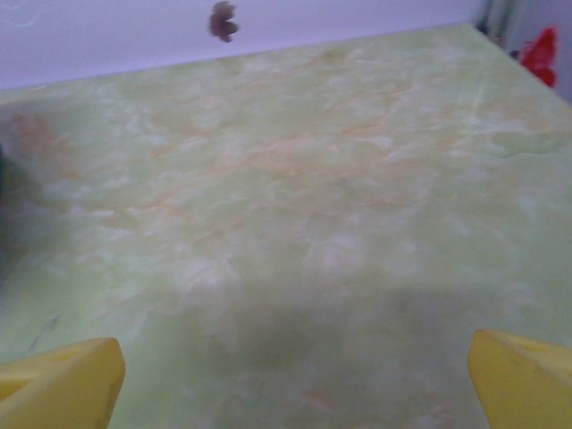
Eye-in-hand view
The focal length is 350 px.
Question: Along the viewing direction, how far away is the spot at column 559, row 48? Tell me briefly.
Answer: Somewhere near 34.7 cm.

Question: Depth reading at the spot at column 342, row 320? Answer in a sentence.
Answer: That's 16.7 cm.

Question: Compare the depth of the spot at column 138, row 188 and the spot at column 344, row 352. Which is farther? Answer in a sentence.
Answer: The spot at column 138, row 188 is deeper.

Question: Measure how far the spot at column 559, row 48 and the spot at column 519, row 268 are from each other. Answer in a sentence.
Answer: I'd say 30.1 cm.

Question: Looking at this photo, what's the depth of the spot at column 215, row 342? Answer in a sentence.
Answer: The camera is 16.6 cm from the spot at column 215, row 342.

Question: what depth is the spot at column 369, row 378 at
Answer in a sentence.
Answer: Its depth is about 14.9 cm.

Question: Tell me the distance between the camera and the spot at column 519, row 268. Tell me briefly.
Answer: Approximately 17.6 cm.

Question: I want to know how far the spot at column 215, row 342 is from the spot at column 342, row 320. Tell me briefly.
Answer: Somewhere around 6.2 cm.

